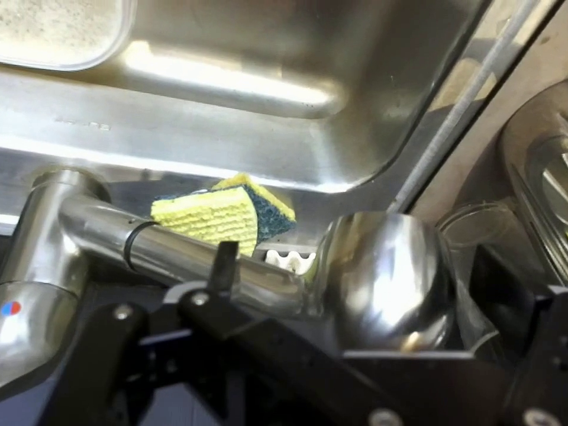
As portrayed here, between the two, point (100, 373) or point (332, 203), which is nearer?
point (100, 373)

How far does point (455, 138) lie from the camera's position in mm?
321

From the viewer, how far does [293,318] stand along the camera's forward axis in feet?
0.566

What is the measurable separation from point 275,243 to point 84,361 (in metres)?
0.308

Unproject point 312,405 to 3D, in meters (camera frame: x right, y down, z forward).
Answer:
(0.005, 0.033, 0.074)

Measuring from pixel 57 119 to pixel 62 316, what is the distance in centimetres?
15.6

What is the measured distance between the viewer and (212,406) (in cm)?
10.7

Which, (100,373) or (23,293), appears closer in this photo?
(100,373)

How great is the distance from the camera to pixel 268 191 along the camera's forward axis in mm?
345

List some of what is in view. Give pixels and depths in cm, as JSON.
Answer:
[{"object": "faucet", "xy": [165, 255], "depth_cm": 22.7}, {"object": "yellow sponge", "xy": [206, 216], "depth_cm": 30.8}]

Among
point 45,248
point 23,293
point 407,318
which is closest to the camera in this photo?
point 407,318

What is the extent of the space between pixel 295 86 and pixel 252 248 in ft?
0.553

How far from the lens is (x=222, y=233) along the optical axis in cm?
32.0

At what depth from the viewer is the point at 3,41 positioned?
0.323 metres

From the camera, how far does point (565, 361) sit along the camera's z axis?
0.086 metres

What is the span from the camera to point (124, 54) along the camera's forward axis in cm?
36.8

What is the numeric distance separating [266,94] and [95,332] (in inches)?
13.22

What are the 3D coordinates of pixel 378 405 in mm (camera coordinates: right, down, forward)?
(15, 32, 71)
